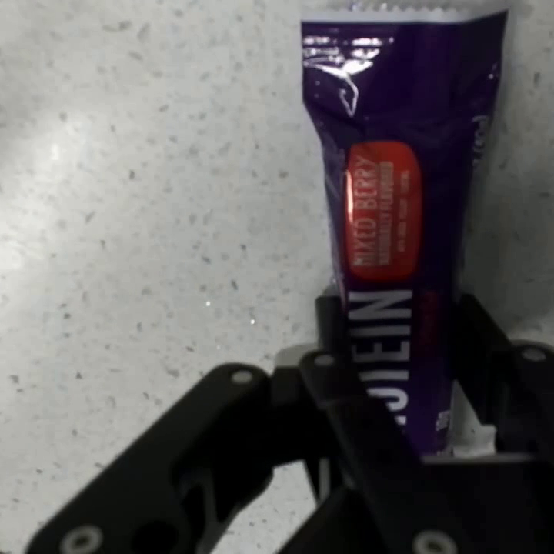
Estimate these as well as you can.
Query: check: width of the red label located at column 383, row 221 < 0.8 centimetres?
(A) Yes
(B) No
Result: B
Query: How long is the red label located at column 383, row 221 from one end to the other?
(A) 1.8 centimetres
(B) 3.5 centimetres
(C) 7.1 centimetres
Result: B
Query: How far is the red label located at column 383, row 221 from where the picture was taken?
(A) 29.6 centimetres
(B) 13.8 centimetres
(C) 6.4 centimetres
Result: B
